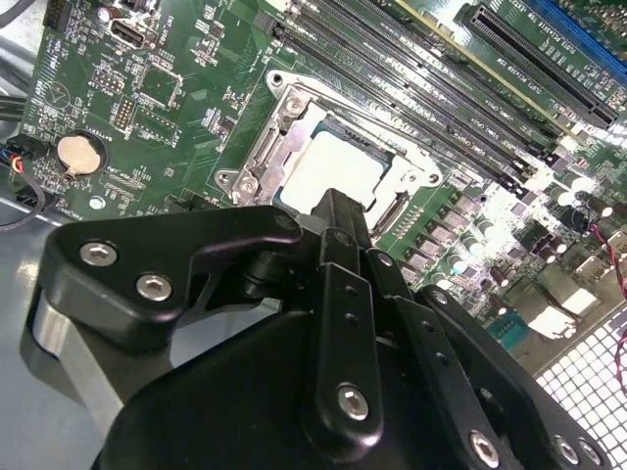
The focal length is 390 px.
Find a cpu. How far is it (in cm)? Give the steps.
Position in the image: (328, 164)
Edges: (296, 161), (370, 203)
Size in pixels = √((370 - 296)² + (203 - 161)²) = 85 px
Real size ≈ 4.4 cm
Depth = focal length × real size / size in pixels = 390 × 4.4 / 85 = 20.2 cm
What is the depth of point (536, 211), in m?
0.220
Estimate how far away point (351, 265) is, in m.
0.110
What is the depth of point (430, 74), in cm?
18.0
